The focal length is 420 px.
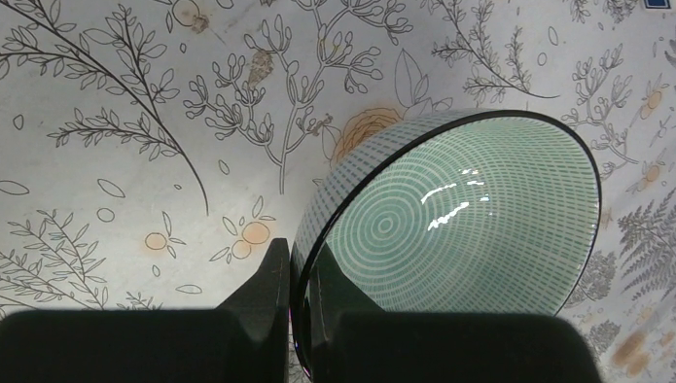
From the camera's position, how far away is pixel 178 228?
17.0 centimetres

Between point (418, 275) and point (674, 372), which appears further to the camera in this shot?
point (674, 372)

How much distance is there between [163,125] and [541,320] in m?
0.146

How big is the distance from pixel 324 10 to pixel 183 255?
0.379 feet

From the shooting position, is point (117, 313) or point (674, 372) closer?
point (117, 313)

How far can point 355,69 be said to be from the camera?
0.174 metres

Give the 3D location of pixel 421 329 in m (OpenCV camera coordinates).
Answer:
(0.007, 0.011, 0.034)

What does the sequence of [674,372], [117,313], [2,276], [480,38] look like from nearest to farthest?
[117,313] < [2,276] < [480,38] < [674,372]

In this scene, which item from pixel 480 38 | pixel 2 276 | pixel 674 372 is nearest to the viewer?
pixel 2 276

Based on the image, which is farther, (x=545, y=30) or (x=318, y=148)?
(x=545, y=30)

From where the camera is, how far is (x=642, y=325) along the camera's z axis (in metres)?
0.386

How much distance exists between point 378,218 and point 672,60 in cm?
21.7

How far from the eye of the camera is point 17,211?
0.142 meters

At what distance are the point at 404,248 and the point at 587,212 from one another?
66 mm

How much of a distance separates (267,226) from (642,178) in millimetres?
258

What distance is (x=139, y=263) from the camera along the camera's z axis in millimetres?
169

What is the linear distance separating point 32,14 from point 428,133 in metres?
0.125

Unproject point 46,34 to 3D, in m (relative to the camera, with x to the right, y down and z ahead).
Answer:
(-0.092, -0.050, 0.125)

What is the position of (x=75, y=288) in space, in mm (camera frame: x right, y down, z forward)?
(-106, 39, 162)

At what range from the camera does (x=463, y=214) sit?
0.173 metres

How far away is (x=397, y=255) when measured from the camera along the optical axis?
174 mm

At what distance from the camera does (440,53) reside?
188mm

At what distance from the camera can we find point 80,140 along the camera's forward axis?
141 millimetres
